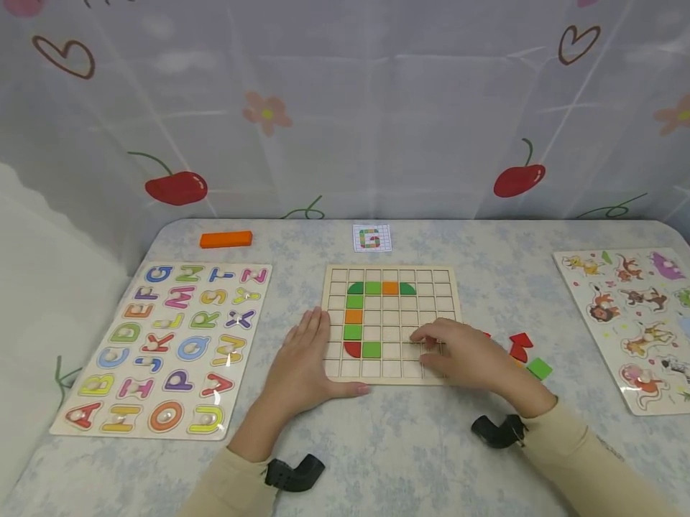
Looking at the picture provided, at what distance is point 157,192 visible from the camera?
63.7 cm

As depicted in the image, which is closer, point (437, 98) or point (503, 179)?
point (437, 98)

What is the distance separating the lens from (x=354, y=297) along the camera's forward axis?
562 mm

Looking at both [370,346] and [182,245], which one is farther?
[182,245]

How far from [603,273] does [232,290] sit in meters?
0.627

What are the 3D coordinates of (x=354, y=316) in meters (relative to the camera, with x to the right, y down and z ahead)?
(0.015, 0.102, 0.542)

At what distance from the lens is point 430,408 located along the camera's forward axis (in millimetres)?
448

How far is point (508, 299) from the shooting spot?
1.766 ft

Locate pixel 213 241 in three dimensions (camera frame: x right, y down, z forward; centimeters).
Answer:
(-24.0, -3.5, 65.9)

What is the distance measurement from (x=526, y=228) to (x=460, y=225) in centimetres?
12.8

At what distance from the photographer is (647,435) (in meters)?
0.396

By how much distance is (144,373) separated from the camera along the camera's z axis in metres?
0.510

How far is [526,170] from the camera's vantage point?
58.2cm

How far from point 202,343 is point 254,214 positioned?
0.291m

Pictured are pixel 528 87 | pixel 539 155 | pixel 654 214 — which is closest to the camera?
pixel 528 87

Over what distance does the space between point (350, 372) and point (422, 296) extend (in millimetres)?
176

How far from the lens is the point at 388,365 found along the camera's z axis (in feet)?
1.602

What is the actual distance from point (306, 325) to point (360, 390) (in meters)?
0.132

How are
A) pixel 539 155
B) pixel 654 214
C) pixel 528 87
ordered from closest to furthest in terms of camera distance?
1. pixel 528 87
2. pixel 539 155
3. pixel 654 214

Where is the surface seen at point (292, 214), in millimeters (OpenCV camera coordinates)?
(-102, -97, 692)

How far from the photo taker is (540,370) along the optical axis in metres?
0.462

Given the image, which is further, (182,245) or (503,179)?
(182,245)

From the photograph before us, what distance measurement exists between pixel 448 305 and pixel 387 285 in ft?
0.347
